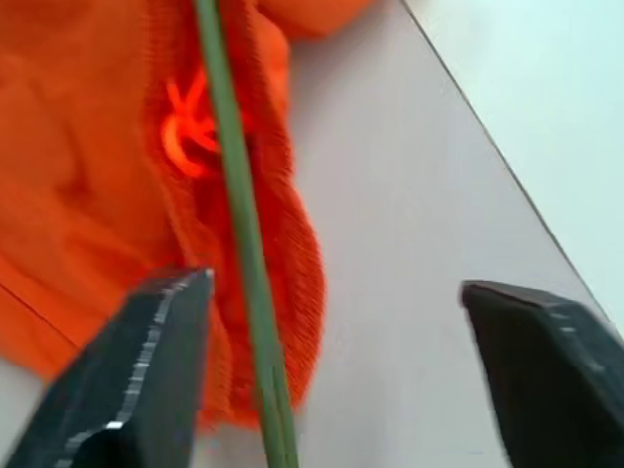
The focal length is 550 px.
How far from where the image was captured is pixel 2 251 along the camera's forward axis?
0.792 feet

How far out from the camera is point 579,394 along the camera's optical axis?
0.212 ft

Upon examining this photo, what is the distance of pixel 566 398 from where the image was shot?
66mm

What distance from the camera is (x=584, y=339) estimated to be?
69 mm

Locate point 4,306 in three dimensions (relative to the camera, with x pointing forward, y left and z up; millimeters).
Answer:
(231, 133, -31)

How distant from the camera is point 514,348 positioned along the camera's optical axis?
0.08 meters

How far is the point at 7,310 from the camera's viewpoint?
23.0cm

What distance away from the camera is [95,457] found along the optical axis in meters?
0.06

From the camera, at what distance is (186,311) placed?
8.0 centimetres

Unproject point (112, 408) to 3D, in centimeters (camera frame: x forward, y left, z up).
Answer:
(5.8, 2.2, -1.9)

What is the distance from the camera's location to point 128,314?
0.232ft
